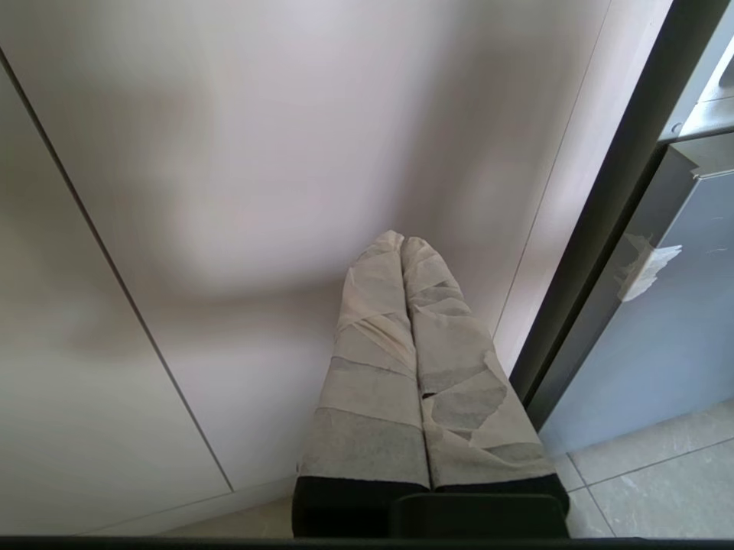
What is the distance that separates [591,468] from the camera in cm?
109.4

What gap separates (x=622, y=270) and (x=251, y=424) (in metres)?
0.544

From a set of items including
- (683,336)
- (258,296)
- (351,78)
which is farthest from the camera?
(683,336)

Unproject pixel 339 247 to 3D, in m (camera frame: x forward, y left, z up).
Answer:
(0.512, 0.029, 0.028)

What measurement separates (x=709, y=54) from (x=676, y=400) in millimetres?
831

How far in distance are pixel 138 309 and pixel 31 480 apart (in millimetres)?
362

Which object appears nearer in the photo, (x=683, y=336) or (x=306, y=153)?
(x=306, y=153)

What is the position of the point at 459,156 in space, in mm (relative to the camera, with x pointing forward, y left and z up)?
(478, -88, 113)

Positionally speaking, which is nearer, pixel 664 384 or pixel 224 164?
pixel 224 164

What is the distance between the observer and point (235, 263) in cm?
47.9

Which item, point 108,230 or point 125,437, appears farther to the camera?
point 125,437

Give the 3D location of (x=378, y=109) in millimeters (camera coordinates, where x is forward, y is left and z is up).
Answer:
(410, -9, 136)

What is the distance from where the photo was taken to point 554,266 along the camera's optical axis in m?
0.685

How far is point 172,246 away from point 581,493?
101.3 centimetres

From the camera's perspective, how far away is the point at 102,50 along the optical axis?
31.0cm

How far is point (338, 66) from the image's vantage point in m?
0.371

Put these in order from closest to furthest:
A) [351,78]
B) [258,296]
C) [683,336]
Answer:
[351,78] < [258,296] < [683,336]

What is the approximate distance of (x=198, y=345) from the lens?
0.552 meters

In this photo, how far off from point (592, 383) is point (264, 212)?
0.643 meters

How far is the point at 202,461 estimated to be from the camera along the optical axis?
758 mm

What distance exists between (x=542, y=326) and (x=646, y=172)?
327 mm

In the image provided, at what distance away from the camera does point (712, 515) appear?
1.033 metres

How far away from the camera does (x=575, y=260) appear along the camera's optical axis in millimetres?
690
